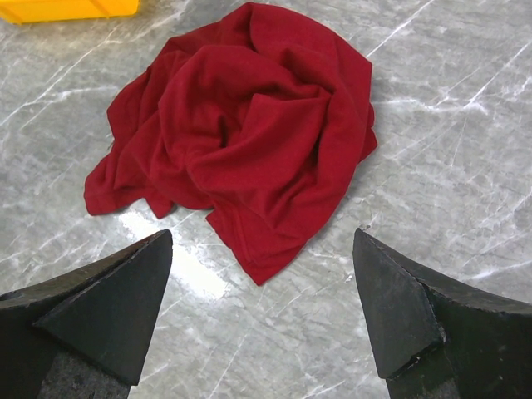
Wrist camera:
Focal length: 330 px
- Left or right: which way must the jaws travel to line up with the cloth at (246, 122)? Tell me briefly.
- Hmm, left.
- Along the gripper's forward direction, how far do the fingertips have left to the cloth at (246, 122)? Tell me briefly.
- 18cm along the approach axis.
